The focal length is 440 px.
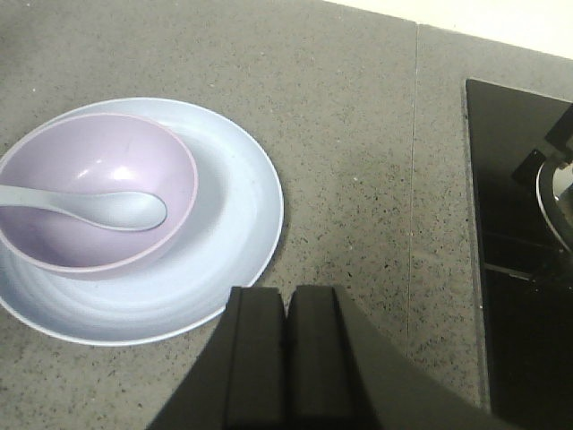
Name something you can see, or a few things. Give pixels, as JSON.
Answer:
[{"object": "black glass hob", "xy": [519, 270]}]

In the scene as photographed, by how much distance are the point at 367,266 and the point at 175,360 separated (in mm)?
164

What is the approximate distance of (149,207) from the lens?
35.5cm

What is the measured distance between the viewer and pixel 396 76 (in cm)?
52.2

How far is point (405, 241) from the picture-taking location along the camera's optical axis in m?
0.384

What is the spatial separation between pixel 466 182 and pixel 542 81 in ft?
0.735

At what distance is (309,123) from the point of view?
1.492 ft

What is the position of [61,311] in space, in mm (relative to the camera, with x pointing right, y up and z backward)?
(-151, -75, -300)

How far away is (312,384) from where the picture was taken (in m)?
0.079

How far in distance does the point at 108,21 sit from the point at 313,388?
0.534 m

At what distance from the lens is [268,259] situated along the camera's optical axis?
32.2 centimetres

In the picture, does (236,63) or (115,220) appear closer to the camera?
(115,220)

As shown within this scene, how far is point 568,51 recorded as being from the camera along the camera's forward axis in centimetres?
58.9

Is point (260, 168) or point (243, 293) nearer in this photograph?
point (243, 293)

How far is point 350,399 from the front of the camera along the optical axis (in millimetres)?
77

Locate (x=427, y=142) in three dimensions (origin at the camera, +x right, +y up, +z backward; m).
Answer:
(0.147, 0.059, -0.462)

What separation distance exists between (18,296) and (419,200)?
0.329 meters
